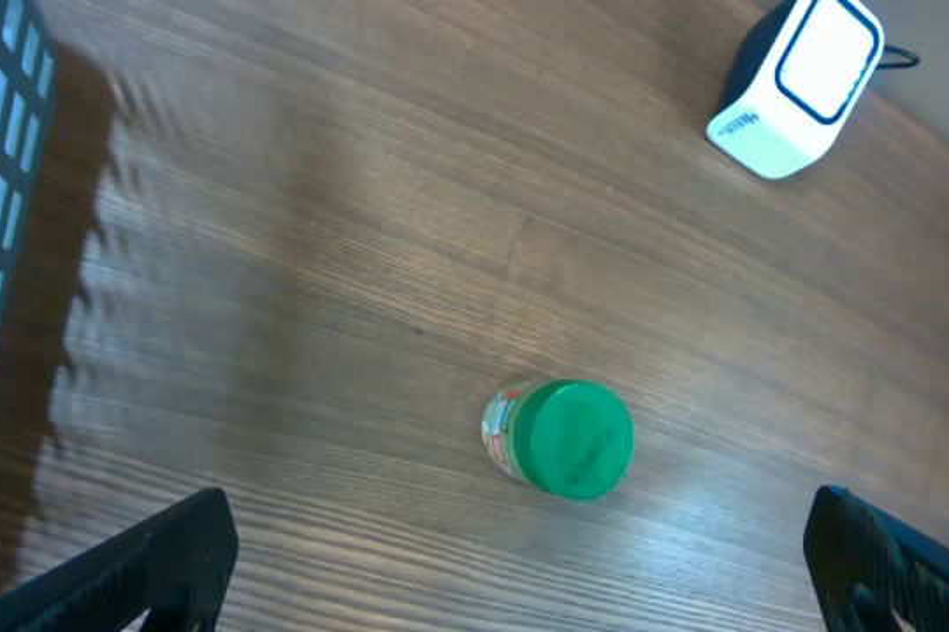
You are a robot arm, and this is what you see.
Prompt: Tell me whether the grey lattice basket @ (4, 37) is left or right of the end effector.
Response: left

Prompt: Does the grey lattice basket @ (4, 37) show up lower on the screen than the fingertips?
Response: no

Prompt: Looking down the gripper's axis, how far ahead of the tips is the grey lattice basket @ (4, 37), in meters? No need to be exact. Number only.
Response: 0.17

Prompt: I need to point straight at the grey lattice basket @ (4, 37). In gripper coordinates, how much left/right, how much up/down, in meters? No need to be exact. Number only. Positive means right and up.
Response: [-0.20, 0.07]

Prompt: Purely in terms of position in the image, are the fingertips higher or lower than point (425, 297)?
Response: lower

